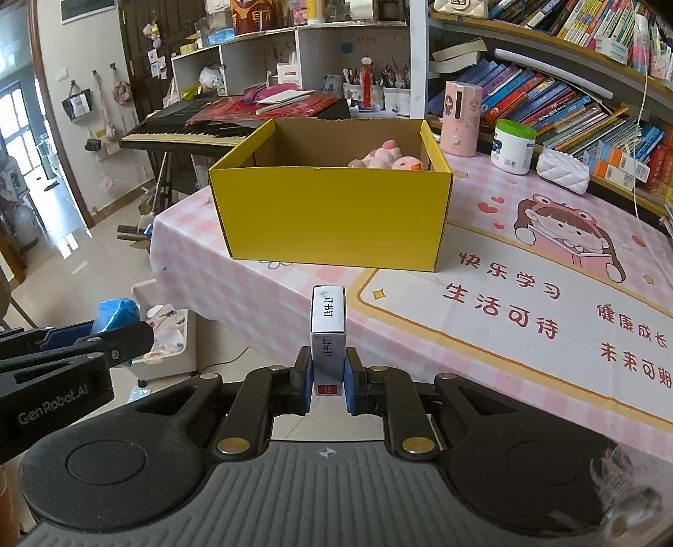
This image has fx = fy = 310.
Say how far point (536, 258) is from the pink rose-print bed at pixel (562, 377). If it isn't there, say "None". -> None
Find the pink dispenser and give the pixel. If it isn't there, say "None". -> (461, 118)
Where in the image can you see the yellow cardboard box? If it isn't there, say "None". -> (332, 215)
